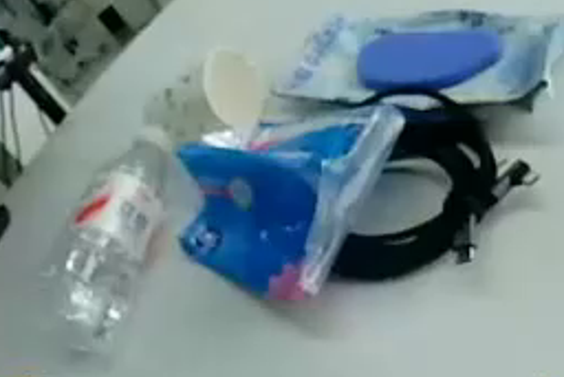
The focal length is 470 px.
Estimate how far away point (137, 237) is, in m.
0.298
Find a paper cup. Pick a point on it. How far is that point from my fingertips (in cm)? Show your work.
Where the fingertips would meet: pixel (316, 369), depth ≈ 12.8 cm
Paper cup: pixel (219, 95), depth ≈ 33.2 cm
Forward = object depth - fingertip depth = 33.2 - 12.8 = 20.4 cm
Right of the fingertips ≈ -5.4 cm
Down from the fingertips ≈ -11.5 cm
Straight-line distance = sqrt(forward^2 + right^2 + down^2) = sqrt(20.4^2 + (-5.4)^2 + (-11.5)^2) = 24.0 cm
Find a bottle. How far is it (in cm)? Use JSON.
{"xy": [98, 265], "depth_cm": 27.1}
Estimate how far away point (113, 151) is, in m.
0.483
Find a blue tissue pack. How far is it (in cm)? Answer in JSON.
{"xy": [283, 195], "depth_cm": 23.8}
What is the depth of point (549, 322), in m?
0.156
